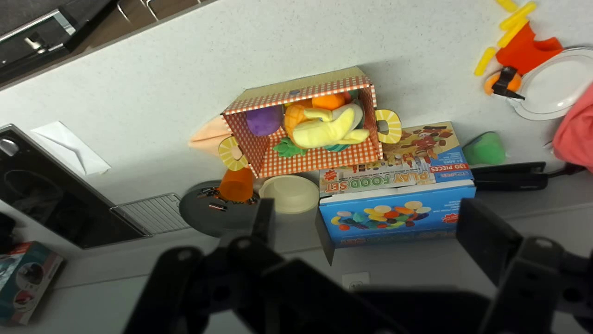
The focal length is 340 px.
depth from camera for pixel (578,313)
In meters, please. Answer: Approximately 0.114 m.
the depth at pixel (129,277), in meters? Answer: I'd say 1.108 m.
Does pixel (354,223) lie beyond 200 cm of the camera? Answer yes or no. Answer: no
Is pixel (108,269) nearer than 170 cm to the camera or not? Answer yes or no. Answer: yes
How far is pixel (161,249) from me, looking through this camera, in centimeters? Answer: 113.0 cm from the camera.
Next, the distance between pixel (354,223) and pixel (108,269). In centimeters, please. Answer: Around 92.3 cm.
